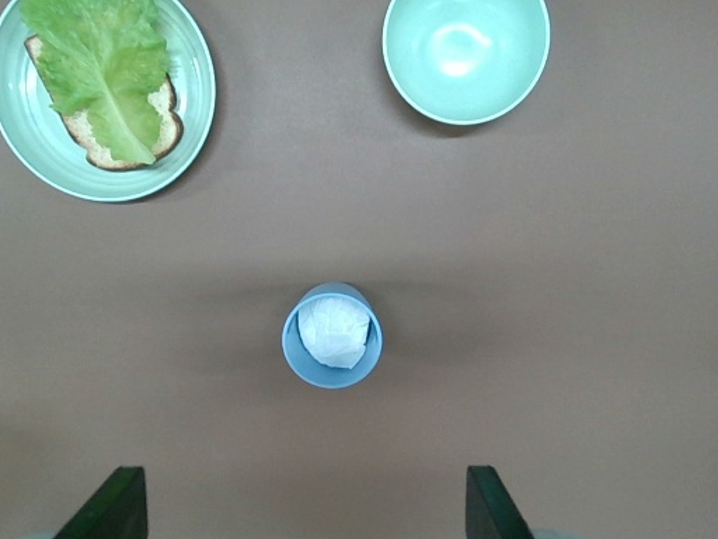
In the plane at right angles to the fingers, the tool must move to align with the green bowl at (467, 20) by 118 millimetres to the right and 253 millimetres up.
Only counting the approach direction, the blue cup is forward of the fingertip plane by 304 millimetres.
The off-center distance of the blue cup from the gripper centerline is 20 millimetres to the left.
